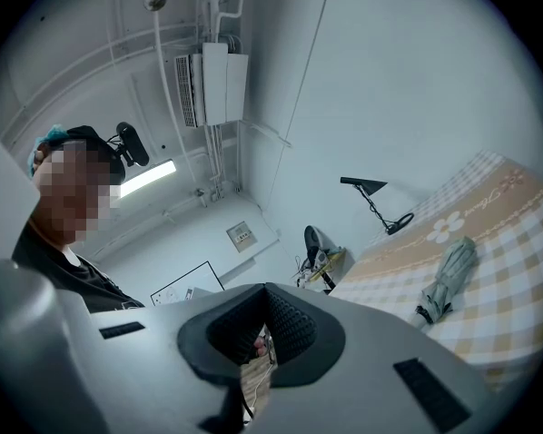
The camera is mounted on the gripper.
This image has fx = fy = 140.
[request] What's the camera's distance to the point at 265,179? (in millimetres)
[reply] Roughly 2181 mm
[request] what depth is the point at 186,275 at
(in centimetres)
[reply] Roughly 179.1 cm
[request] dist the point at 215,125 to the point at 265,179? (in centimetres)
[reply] Roughly 110.2 cm
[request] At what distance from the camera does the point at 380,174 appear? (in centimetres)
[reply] Roughly 85.4 cm
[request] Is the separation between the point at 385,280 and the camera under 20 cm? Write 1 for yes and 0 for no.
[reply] 0
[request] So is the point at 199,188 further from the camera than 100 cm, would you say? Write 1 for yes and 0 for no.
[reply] 1
